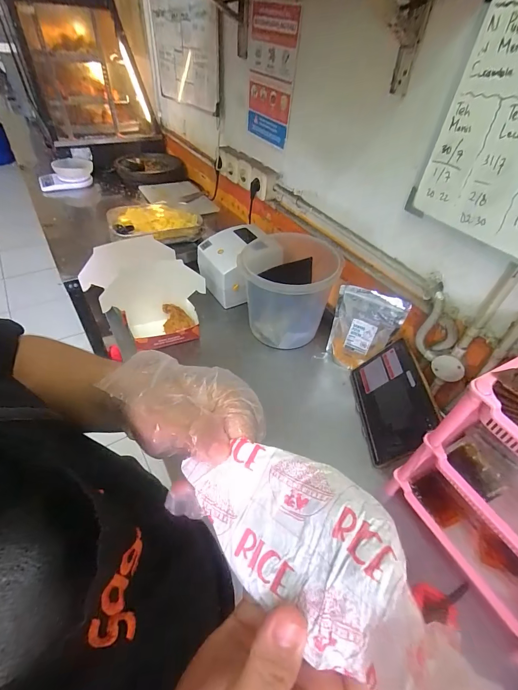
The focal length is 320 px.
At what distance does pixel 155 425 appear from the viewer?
0.668 feet

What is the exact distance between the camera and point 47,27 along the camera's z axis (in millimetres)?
1243

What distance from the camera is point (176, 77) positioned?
120.4 centimetres

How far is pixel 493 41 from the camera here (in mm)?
444

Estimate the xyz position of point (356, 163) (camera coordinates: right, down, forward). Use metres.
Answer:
(0.230, -0.428, 0.753)

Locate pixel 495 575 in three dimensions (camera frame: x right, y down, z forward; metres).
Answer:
(0.395, 0.386, 0.534)

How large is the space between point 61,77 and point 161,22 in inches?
17.11

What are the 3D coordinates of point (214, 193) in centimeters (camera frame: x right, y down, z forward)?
(-18.3, -62.0, 130.7)

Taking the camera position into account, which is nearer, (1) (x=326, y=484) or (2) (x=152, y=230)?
(1) (x=326, y=484)

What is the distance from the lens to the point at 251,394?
0.753 feet

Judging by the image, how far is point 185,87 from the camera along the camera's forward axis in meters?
1.19

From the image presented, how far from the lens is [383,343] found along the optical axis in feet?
2.58

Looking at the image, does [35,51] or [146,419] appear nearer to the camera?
[146,419]

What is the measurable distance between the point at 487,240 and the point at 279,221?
59.3 cm

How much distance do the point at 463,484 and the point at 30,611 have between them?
1.713ft

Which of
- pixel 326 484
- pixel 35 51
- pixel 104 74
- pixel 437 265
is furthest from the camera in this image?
pixel 104 74

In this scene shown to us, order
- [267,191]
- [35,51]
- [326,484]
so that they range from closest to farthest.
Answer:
[326,484]
[267,191]
[35,51]

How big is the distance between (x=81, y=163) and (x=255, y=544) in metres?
1.62

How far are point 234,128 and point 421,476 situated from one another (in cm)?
113.3

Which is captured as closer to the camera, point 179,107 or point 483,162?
point 483,162

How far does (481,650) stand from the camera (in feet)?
1.64

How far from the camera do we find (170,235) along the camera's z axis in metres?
1.01

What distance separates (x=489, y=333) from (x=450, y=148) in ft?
1.09
